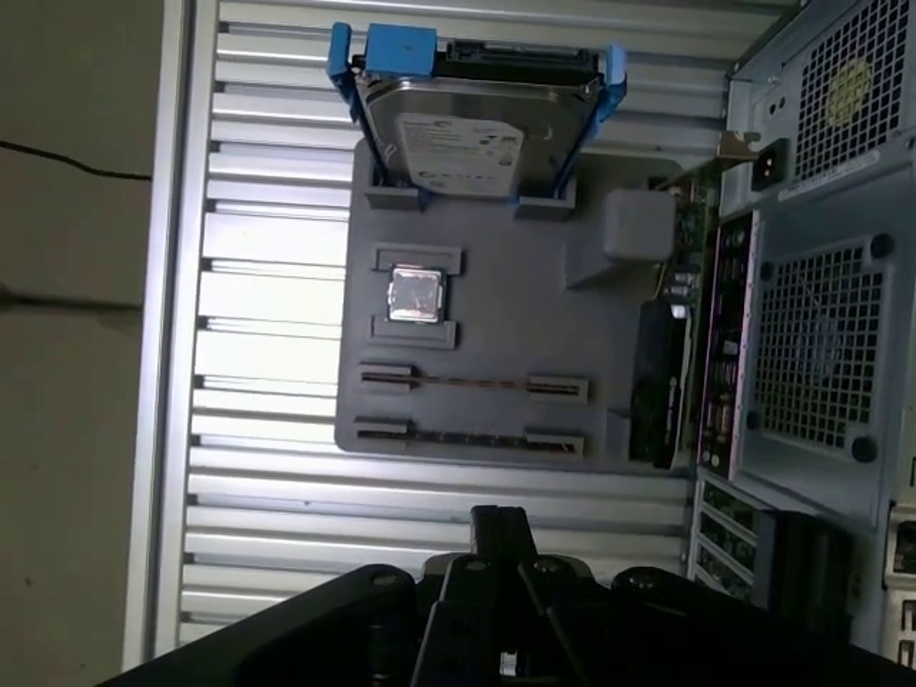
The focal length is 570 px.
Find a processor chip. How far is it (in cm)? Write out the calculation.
Location: (415, 286)
Edge pixels: (388, 293), (442, 296)
Span in pixels = sqrt((442 - 388)**2 + (296 - 293)**2) = 54 px
Real span ~ 3.4 cm
Depth = focal length * real span / span in pixels = 570 * 3.4 / 54 = 35.9 cm
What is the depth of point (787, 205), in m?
0.292
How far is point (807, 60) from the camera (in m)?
0.307
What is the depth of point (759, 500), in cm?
29.4
